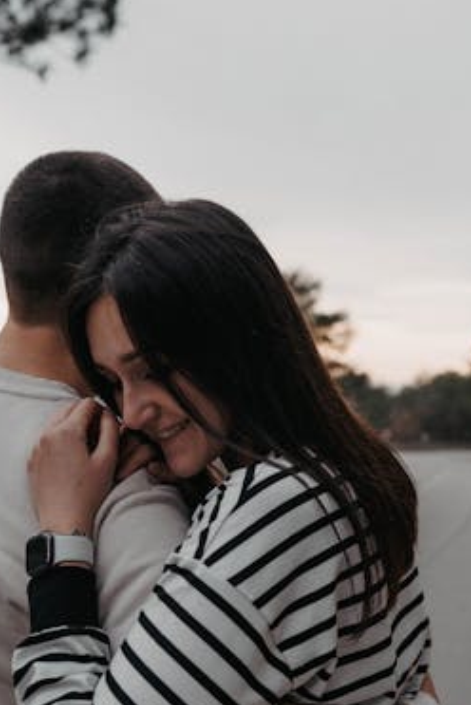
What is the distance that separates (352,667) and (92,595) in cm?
35

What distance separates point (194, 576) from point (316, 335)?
48 cm

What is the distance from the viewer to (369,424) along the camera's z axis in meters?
1.45

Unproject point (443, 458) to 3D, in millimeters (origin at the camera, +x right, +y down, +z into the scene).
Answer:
(11090, 5661, 51138)

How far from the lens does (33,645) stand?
3.73ft

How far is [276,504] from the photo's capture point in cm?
113

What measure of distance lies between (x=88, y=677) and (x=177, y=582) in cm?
16

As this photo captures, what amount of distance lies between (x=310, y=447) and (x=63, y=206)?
1.66ft

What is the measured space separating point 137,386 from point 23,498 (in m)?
0.21

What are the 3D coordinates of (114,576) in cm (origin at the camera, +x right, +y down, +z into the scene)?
(-15, 28, 121)

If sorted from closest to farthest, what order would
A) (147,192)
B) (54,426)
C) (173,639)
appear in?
(173,639) < (54,426) < (147,192)

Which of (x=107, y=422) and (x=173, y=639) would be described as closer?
(x=173, y=639)

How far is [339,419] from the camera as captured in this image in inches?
51.8

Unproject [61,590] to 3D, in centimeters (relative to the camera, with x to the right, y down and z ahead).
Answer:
(-20, 28, 114)

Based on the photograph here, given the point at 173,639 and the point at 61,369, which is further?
the point at 61,369

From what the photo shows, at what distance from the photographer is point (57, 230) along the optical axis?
56.3 inches

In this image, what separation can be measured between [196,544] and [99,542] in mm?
172

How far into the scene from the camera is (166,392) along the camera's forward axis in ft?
4.22

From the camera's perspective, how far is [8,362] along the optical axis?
141 cm

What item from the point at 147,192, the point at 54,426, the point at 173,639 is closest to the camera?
the point at 173,639

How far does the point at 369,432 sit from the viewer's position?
138cm

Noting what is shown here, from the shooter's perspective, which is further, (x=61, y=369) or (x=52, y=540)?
(x=61, y=369)

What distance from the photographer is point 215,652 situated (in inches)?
41.6
